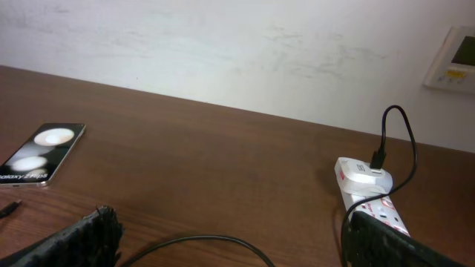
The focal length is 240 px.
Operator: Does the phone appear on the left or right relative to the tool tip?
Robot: left
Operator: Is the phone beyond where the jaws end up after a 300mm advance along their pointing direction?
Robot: no
